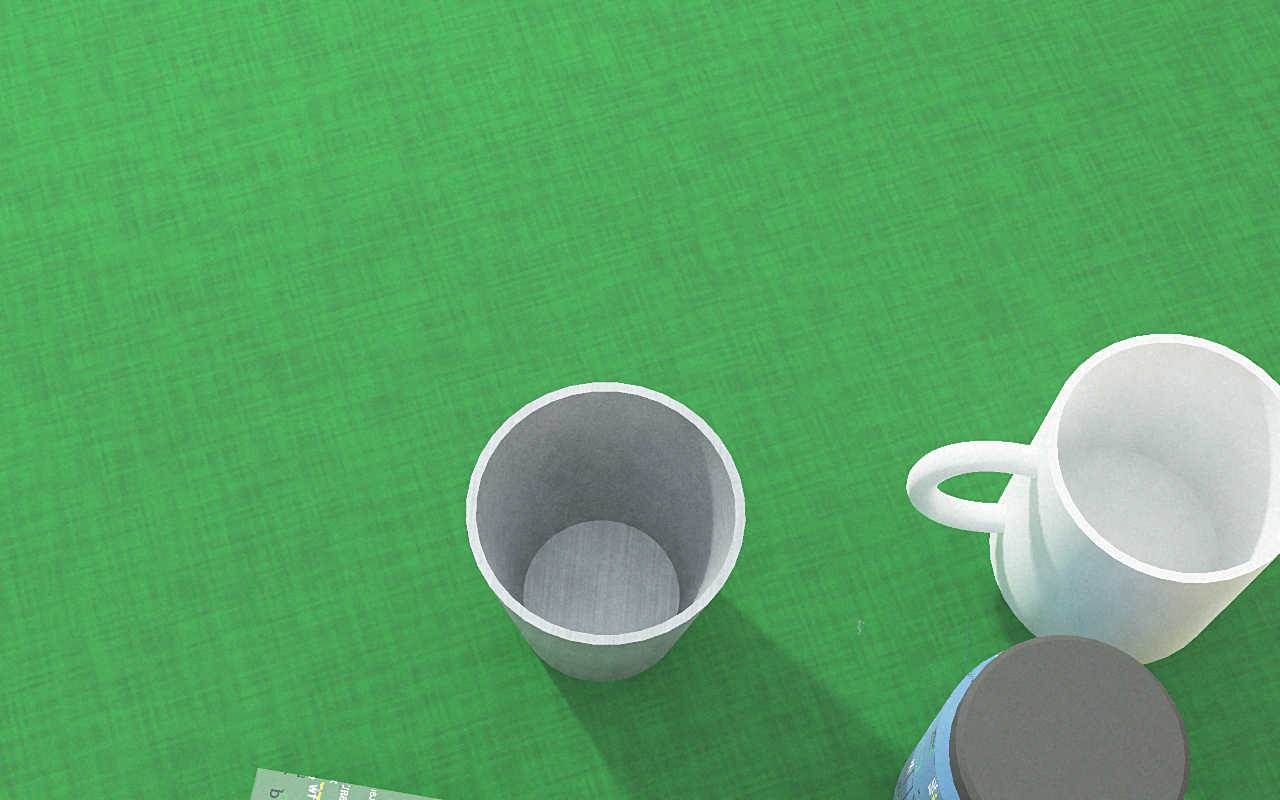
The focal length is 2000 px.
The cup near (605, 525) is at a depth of 69.7 cm.
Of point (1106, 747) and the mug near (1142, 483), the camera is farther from the mug near (1142, 483).
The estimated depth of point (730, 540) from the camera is 61.2 cm.
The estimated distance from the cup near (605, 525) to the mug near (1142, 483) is 19.1 cm.
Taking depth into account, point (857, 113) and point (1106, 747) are 29.8 cm apart.
